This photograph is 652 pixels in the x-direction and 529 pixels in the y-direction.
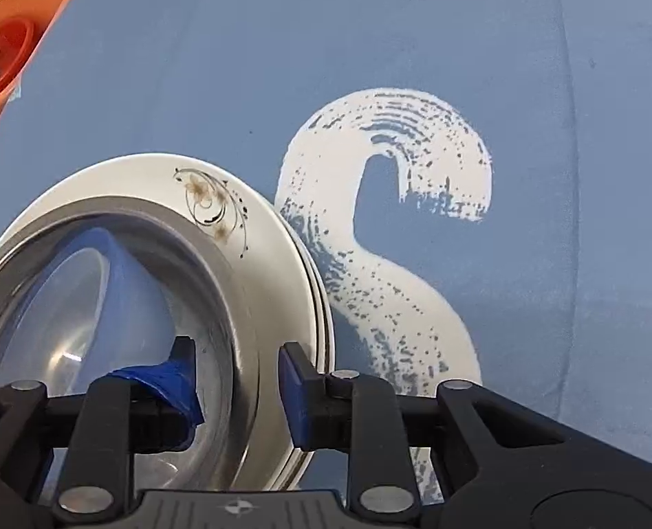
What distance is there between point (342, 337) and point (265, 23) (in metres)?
0.21

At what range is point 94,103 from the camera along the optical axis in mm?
322

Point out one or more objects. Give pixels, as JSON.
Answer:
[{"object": "steel bowl", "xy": [213, 328]}]

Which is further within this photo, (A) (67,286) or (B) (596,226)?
(B) (596,226)

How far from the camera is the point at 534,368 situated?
19.0 cm

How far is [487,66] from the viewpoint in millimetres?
246

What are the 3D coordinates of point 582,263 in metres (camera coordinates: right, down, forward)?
(0.109, 0.001, 0.199)

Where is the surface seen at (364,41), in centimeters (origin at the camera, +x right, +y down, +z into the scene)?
(2.5, -12.7, 27.5)

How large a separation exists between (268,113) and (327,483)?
0.634ft

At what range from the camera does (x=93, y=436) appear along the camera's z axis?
0.07m

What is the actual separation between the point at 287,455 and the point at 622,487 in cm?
9.8

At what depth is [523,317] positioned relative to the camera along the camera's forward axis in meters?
0.20

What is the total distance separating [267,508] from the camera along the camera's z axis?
0.188 ft

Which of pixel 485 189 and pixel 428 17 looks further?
pixel 428 17

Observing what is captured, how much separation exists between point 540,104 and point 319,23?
0.470 feet

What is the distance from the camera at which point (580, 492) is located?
0.06m

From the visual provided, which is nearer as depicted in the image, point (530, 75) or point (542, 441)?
point (542, 441)

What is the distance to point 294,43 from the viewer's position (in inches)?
11.38
